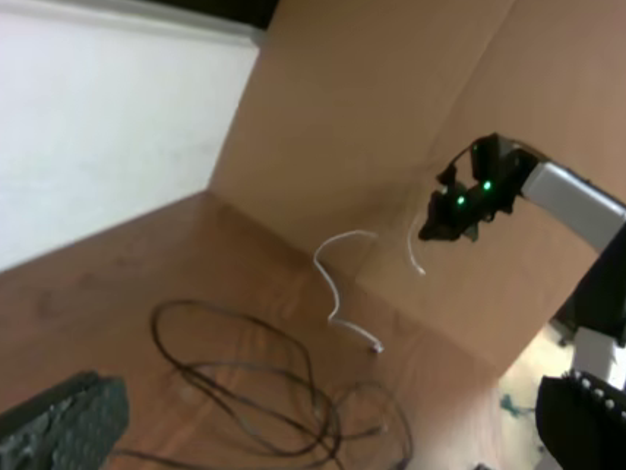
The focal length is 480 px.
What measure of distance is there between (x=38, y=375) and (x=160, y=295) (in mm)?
233

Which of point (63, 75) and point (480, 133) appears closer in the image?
point (63, 75)

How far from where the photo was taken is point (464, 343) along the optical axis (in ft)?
3.55

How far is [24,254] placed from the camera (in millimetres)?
698

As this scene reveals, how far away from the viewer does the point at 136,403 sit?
1.950 feet

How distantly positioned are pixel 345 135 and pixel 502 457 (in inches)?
26.97

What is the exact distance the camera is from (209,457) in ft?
1.89

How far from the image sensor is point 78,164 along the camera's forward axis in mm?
696

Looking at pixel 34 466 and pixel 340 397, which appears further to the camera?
pixel 340 397

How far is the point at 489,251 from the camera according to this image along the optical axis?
3.265 feet

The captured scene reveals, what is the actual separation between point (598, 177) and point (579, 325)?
1.554ft

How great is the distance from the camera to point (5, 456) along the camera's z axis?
2.78 inches

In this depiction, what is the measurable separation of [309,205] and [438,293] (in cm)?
35.3

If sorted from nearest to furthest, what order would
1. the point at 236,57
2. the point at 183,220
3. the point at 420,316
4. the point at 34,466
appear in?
1. the point at 34,466
2. the point at 236,57
3. the point at 183,220
4. the point at 420,316

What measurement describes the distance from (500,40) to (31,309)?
886 mm

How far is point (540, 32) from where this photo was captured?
83.8 cm

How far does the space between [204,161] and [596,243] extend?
804 mm

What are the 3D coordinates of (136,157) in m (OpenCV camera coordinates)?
(-0.299, -0.132, 0.821)

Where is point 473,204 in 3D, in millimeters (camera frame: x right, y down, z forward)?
(257, -49, 749)

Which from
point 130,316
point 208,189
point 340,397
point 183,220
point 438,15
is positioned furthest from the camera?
point 208,189

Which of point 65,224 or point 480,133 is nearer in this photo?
point 65,224

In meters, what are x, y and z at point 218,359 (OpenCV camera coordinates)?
(-0.139, 0.185, 0.716)

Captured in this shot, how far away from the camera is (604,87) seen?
83.0 cm
